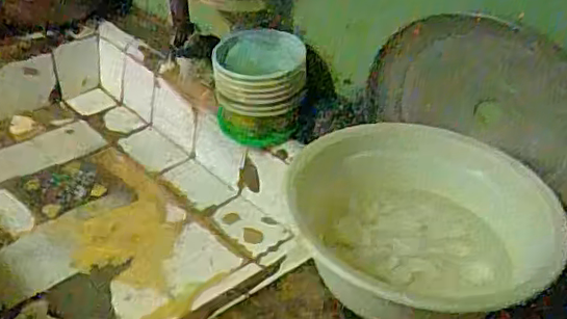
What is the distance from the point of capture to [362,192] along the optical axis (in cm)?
66.1

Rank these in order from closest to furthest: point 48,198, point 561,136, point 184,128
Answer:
1. point 561,136
2. point 48,198
3. point 184,128

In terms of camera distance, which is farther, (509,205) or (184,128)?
(184,128)

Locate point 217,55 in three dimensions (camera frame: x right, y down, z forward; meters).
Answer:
(-0.082, -0.130, 0.795)

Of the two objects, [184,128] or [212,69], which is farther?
[184,128]

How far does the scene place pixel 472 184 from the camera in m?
0.68

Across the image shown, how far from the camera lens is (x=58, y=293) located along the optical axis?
0.71 metres

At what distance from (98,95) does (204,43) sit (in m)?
0.31

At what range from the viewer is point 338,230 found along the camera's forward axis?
615 millimetres

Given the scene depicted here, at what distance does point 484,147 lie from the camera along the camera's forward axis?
681 millimetres

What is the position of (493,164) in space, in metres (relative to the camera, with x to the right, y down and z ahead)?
(0.221, 0.006, 0.674)

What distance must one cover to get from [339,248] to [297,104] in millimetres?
245

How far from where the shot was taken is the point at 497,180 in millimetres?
669

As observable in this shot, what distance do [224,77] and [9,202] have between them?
33.3cm

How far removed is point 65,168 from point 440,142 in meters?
0.52

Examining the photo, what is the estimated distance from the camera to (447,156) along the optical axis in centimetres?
68.9

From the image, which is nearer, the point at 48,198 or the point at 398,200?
the point at 398,200

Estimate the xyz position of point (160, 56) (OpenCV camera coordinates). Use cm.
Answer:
(-17.9, -15.0, 91.9)

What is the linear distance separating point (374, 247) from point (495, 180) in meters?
0.16

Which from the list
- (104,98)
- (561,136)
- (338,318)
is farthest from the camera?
(104,98)

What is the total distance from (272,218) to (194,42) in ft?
0.82

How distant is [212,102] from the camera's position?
86.0cm

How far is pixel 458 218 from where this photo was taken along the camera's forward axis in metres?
0.67
